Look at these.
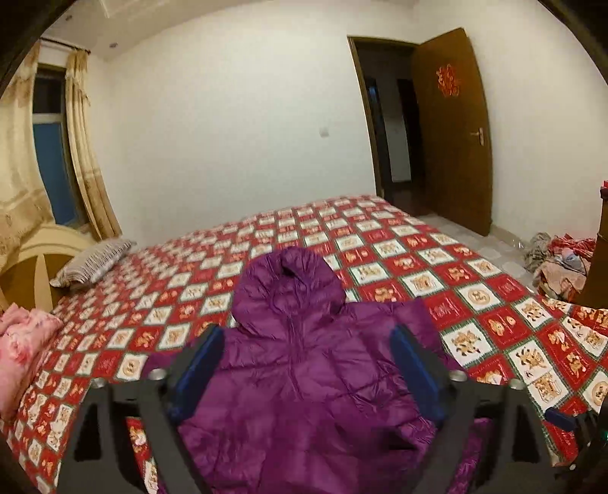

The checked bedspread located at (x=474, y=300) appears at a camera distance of 36.9 centimetres.
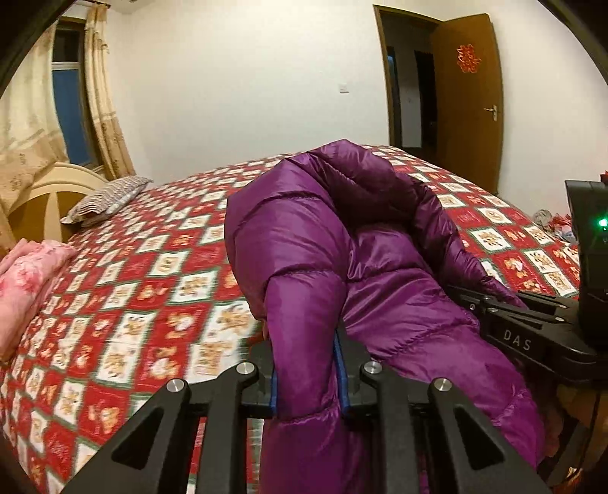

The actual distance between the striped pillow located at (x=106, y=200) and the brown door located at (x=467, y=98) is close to 307.4 centimetres.
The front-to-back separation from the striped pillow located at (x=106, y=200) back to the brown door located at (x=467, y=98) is 72.0 centimetres.
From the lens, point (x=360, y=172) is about 16.6 centimetres away.
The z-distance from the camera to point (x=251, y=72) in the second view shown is 144.9 centimetres.
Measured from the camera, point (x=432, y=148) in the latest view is 316.0 centimetres away.
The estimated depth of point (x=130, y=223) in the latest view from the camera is 65.4 centimetres.
